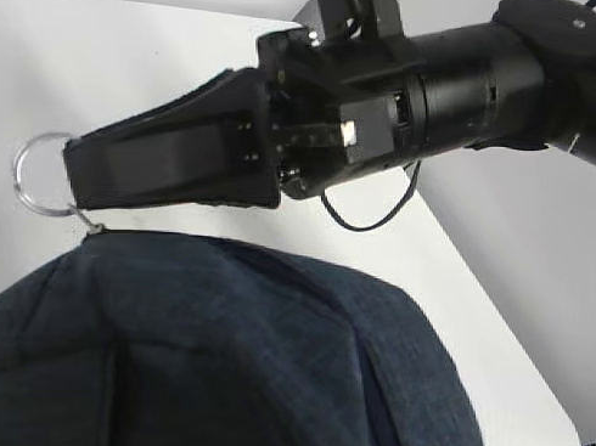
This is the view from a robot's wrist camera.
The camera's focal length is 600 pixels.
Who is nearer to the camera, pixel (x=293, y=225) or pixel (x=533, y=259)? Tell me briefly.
The closer one is pixel (x=293, y=225).
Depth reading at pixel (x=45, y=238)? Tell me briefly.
Depth: 40.0cm.
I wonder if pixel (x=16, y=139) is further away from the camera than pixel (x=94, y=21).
No.
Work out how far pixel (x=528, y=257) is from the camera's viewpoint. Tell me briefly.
Estimated at 69.0cm.
